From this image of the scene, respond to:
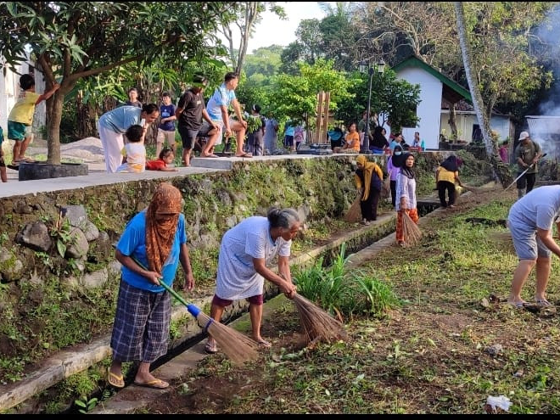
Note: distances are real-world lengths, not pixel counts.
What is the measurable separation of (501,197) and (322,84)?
6.91 meters

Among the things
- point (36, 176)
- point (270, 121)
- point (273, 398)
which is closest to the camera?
point (273, 398)

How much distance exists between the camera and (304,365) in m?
4.69

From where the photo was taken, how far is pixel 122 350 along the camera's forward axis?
4.46 m

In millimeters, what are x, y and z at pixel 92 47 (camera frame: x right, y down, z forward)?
(-2147, -1869, 7340)

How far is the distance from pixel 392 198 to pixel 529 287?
6.55 metres

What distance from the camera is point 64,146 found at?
50.6ft

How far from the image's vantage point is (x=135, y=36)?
6906 millimetres

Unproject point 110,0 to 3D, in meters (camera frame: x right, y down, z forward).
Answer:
(-1.76, -2.18, 6.65)

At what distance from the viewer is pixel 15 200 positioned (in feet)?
16.4

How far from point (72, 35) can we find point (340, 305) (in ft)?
12.8

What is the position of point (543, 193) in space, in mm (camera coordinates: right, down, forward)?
(2416, -156, 5867)

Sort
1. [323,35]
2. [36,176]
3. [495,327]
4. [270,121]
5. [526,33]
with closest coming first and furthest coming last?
[495,327] < [36,176] < [270,121] < [526,33] < [323,35]

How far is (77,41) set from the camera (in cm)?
686

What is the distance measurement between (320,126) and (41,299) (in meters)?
12.0

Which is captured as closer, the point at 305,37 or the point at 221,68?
the point at 221,68

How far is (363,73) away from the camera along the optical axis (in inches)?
878

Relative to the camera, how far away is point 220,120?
376 inches

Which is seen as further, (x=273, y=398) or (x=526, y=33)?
(x=526, y=33)

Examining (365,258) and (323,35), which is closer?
(365,258)

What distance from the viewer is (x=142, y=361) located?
14.9 feet

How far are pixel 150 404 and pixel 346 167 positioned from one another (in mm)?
8884

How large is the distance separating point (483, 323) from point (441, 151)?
16.8m
